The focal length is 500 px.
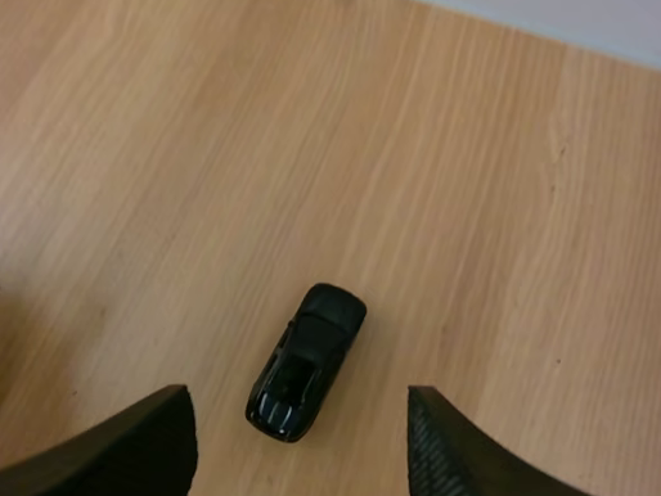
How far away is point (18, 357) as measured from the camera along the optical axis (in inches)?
8.71

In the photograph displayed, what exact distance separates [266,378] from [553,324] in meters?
0.131

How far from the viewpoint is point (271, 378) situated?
0.197 m

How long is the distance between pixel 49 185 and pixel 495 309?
0.223 m

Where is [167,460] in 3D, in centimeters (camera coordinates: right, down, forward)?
(-3.6, 4.7, 10.9)

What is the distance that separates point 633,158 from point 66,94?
29.9 cm

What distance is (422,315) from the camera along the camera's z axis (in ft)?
0.735

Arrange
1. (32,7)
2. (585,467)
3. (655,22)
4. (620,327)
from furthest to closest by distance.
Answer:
1. (32,7)
2. (655,22)
3. (620,327)
4. (585,467)

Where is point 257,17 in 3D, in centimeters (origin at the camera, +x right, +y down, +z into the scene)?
(-4.1, -13.1, 28.9)

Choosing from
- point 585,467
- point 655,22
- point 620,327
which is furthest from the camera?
point 655,22

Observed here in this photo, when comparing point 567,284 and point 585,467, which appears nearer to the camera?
point 585,467

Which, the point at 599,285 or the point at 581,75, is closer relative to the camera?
the point at 599,285

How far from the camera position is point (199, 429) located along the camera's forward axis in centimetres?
20.8

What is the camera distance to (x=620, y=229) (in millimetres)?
237

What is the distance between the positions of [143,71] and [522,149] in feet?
0.676

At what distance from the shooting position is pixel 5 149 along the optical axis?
0.260 m

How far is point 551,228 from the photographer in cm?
23.8

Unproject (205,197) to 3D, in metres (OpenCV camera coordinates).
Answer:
(-0.061, -0.025, 0.248)

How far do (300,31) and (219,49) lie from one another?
0.046m

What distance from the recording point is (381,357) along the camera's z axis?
217 mm

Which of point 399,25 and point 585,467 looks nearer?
point 585,467

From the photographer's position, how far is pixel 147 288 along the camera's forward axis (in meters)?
0.232

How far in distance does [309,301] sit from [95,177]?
0.128m
